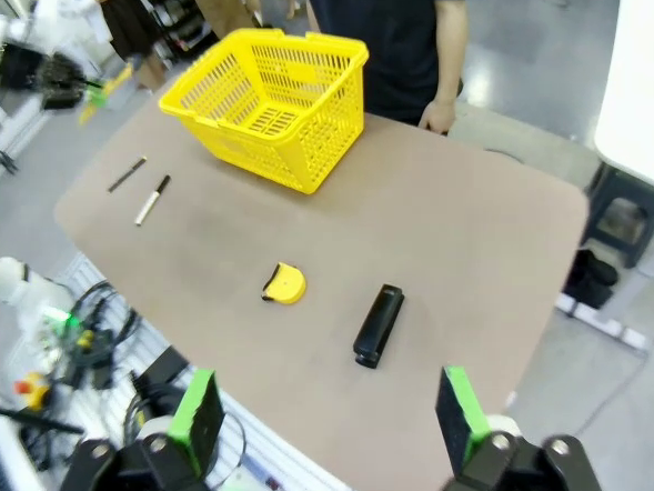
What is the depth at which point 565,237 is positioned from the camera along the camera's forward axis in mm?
569

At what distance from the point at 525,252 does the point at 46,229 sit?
9.827 feet

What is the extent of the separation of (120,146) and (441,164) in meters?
0.87

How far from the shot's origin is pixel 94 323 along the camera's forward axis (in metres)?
0.89

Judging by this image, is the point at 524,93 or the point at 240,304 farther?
the point at 524,93

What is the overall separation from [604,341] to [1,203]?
4.51 metres

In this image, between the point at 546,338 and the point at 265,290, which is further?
the point at 546,338

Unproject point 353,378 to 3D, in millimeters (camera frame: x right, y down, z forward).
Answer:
(38, 188, 550)

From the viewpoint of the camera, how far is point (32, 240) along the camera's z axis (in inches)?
94.95

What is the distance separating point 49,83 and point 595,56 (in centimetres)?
287.0

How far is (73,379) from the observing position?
808mm

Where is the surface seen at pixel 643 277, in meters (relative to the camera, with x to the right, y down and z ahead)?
(0.934, 0.090, 0.924)

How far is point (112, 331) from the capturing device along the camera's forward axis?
2.889 feet

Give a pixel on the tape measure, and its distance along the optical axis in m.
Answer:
(287, 284), 0.624 m

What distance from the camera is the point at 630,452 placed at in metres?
1.03

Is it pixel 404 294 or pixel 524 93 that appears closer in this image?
pixel 404 294

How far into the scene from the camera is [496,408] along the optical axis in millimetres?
476

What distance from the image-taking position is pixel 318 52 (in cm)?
69.2
